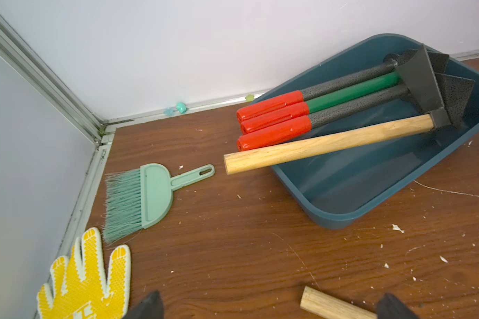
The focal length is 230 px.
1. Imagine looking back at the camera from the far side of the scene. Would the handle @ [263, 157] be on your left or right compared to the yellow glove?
Left.
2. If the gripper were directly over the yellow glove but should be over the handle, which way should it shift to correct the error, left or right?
Right.
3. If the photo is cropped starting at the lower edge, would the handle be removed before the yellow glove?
No.
